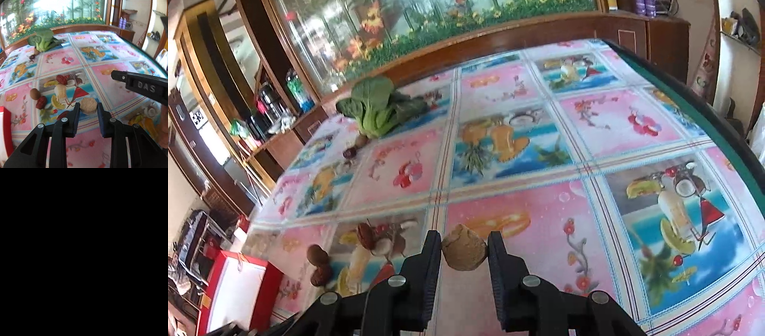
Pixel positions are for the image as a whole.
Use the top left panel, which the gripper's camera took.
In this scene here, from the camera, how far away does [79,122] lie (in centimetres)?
12.0

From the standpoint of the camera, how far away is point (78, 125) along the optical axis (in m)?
0.12

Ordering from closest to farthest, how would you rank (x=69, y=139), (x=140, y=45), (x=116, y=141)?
(x=116, y=141) < (x=69, y=139) < (x=140, y=45)

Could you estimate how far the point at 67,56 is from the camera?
24.7 cm

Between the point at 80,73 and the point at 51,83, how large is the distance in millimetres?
73

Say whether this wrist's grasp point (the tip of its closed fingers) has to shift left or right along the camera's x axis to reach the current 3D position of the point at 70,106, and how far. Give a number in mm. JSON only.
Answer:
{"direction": "left", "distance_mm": 31}

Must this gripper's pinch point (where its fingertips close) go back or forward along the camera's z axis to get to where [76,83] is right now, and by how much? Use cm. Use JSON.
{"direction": "forward", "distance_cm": 4.4}

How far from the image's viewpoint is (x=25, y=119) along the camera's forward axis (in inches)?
4.54

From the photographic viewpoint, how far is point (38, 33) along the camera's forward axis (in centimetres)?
23.6

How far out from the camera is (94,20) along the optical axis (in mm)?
956

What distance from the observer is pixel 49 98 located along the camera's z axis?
150 millimetres

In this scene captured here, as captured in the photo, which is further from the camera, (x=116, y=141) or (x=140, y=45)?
(x=140, y=45)

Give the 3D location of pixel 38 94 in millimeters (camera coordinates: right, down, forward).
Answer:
(-91, 21, 139)

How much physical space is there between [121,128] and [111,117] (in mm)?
22

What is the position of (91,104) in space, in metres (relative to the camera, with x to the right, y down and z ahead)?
(0.011, 0.030, 0.114)

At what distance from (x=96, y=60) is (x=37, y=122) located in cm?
22.2

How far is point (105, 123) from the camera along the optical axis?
0.233ft

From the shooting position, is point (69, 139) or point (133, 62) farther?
point (133, 62)

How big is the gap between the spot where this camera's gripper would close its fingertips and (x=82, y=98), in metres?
0.03

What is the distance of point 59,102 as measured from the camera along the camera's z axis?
144mm

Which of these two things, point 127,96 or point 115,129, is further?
point 127,96

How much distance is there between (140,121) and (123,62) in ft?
0.63

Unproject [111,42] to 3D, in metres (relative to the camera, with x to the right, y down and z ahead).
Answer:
(0.144, -0.220, 0.360)

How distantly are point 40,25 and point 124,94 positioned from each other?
1.26 metres

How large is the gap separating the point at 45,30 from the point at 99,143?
1.293 feet

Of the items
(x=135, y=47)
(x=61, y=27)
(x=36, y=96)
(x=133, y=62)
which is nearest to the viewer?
(x=36, y=96)

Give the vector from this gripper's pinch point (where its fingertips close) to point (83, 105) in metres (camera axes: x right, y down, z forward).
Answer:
(-0.008, -0.006, -0.015)
